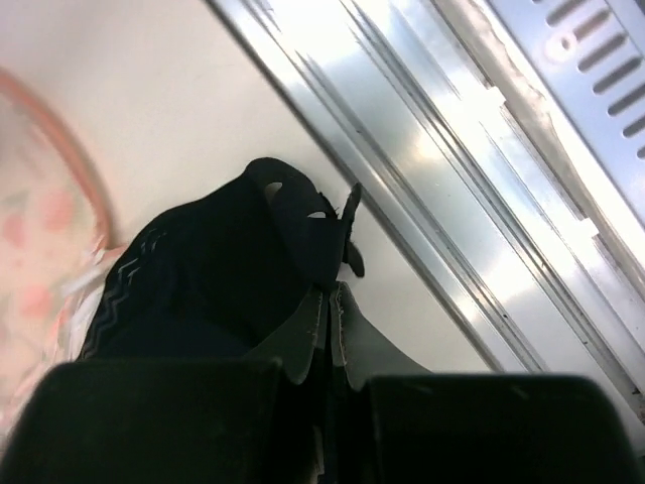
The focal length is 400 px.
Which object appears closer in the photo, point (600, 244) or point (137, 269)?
point (600, 244)

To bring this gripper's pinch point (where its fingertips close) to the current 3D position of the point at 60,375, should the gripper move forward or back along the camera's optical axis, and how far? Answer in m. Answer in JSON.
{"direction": "back", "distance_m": 0.115}

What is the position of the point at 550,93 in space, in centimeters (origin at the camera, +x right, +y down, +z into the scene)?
(9.3, -6.2, 16.3)

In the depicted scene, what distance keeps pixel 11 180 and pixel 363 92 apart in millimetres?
219

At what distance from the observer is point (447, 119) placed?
6.95 inches

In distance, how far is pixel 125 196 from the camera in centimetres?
22.4

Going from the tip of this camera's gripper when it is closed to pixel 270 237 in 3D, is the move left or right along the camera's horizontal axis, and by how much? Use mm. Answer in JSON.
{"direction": "left", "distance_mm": 29}

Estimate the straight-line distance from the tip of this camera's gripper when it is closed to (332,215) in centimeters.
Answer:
5.6

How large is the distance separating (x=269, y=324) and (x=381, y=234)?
7.1 centimetres

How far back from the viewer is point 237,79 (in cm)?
19.1

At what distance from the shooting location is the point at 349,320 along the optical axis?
104 millimetres

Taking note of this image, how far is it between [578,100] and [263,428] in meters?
0.184

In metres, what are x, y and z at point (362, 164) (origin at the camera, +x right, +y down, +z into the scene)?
(0.017, -0.038, 0.191)

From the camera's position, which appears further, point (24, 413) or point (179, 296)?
point (179, 296)

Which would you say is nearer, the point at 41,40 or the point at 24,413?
the point at 24,413

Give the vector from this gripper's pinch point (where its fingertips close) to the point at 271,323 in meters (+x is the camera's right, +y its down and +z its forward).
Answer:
(-0.028, 0.019, 0.039)

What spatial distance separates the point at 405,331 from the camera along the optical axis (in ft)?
0.701

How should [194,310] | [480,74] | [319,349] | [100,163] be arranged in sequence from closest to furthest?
[319,349], [480,74], [194,310], [100,163]

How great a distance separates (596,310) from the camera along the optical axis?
187 mm

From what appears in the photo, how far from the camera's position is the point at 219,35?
187 mm

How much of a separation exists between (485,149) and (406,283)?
0.076m

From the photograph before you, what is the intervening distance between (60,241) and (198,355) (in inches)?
4.94

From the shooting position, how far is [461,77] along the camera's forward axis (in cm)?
17.0

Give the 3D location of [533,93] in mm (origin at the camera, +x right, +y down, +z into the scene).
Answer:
(87, -63, 164)

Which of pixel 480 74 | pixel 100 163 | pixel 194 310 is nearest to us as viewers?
pixel 480 74

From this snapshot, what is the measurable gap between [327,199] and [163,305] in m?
0.098

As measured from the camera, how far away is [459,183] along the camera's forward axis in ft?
0.604
